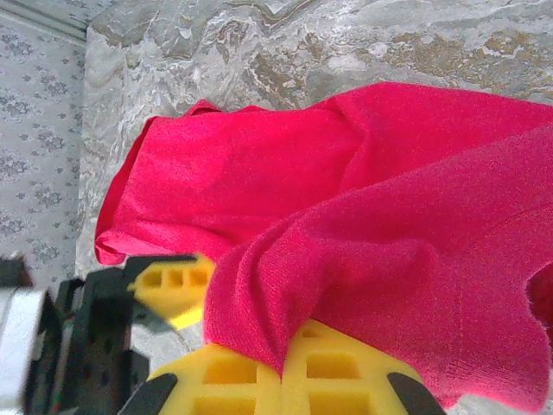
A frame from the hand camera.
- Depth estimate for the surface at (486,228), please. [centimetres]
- 13.7 centimetres
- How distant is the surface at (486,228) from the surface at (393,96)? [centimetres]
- 13.9 centimetres
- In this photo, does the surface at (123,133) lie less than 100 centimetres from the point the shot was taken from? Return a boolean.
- True
